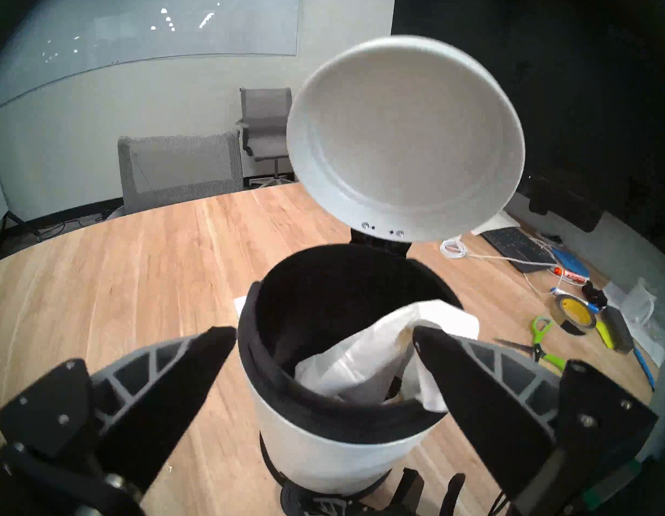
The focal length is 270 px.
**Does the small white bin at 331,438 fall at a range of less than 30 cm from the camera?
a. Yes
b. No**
a

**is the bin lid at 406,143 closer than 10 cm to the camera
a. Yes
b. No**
b

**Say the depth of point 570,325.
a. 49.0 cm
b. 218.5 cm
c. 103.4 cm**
a

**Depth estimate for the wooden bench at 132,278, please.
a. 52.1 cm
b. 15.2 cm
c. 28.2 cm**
a

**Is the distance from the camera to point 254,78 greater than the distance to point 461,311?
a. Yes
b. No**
a

